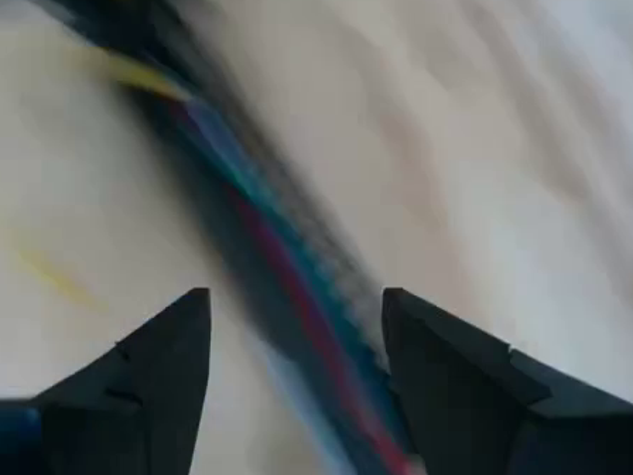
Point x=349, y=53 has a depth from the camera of 332 mm.
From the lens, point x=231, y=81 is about 304 mm away.
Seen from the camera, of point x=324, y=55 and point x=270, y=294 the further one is point x=324, y=55.
